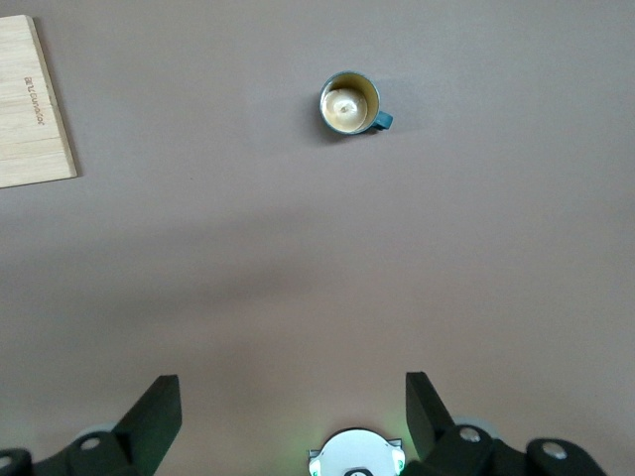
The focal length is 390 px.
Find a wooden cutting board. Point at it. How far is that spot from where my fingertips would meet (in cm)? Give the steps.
Where the fingertips would meet: pixel (294, 379), depth ≈ 16.4 cm
Wooden cutting board: pixel (36, 156), depth ≈ 60.2 cm
Forward = object depth − fingertip depth = 60.2 − 16.4 = 43.8 cm
Right of the fingertips ≈ -43.8 cm
Down from the fingertips ≈ -19.2 cm
Straight-line distance = √(forward² + right² + down²) = √(43.8² + (-43.8)² + (-19.2)²) = 64.8 cm
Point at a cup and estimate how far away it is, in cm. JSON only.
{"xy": [349, 98], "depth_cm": 59.7}
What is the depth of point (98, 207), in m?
0.64
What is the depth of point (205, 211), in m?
0.64
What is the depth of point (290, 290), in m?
0.67
